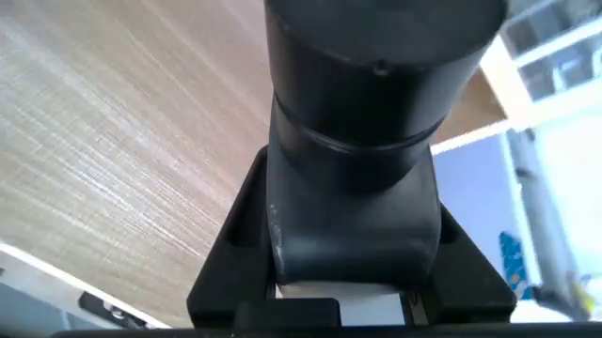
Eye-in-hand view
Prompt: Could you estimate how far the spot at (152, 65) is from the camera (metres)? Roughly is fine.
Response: 0.32 metres

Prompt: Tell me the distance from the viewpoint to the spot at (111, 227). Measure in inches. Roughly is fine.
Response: 10 inches

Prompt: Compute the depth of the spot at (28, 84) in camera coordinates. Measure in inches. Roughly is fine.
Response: 9 inches

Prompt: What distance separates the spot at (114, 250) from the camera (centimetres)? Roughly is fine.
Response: 25 centimetres

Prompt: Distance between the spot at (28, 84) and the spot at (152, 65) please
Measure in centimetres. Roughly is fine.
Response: 11 centimetres

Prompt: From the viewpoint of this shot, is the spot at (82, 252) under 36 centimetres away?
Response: Yes

